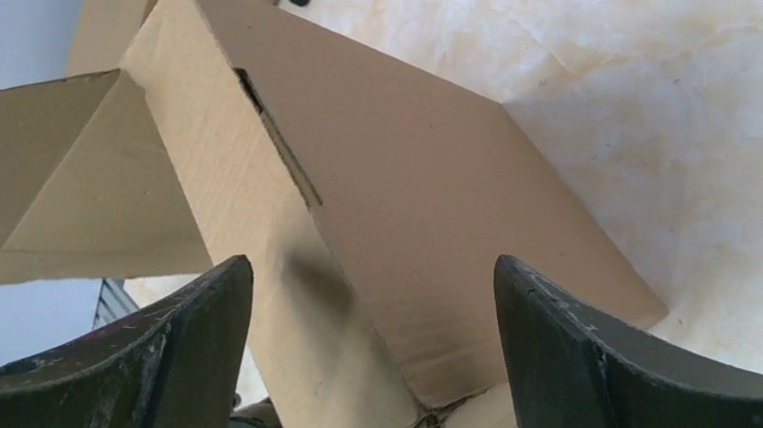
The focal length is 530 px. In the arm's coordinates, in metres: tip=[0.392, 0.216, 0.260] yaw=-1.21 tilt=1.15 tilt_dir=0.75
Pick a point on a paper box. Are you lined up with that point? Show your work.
Paper box: pixel (407, 178)
Going straight down, the gripper lands at: (465, 267)
Gap right in the image ~ -0.022 m
Gap up in the image ~ 0.033 m
Image right, in the arm's axes = (cos(yaw), sin(yaw)) = (cos(-1.21), sin(-1.21)) = (0.353, -0.936)
Image up, in the arm's axes = (-sin(yaw), cos(yaw)) = (0.936, 0.353)
Move = gap right * image right + gap up * image up = -0.022 * (0.353, -0.936) + 0.033 * (0.936, 0.353) = (0.023, 0.032) m
Goal = tip + move = (0.392, 0.216) + (0.023, 0.032) = (0.415, 0.248) m
Length of the move = sqrt(0.023**2 + 0.032**2) = 0.039 m
Lined up (within 0.02 m)? 0.039 >= 0.02, so no
